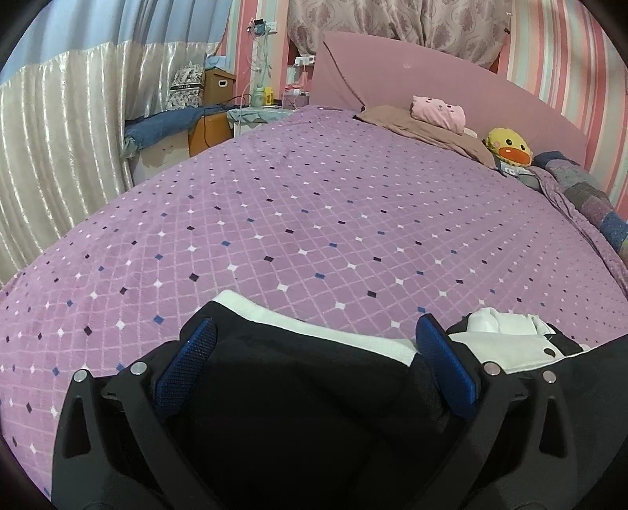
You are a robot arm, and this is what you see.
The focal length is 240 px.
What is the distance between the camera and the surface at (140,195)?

That's 32.8 centimetres.

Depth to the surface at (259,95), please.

It's 153.9 centimetres away.

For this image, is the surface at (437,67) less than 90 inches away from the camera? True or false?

True.

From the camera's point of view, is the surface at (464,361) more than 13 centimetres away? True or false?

False.

